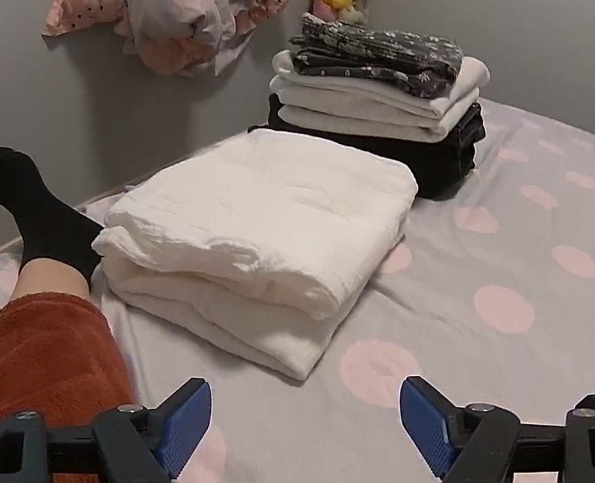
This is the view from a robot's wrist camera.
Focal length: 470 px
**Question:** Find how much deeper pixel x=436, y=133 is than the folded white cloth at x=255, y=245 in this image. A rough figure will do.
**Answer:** 9 inches

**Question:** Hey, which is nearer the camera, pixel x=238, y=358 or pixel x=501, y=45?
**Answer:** Pixel x=238, y=358

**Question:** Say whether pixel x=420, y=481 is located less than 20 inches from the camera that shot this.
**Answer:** Yes

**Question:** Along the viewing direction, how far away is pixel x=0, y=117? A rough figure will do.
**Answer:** 42 inches

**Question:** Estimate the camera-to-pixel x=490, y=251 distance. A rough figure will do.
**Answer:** 22 inches

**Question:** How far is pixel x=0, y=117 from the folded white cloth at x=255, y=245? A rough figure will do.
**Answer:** 44 inches

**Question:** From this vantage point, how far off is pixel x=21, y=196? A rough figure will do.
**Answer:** 17 inches

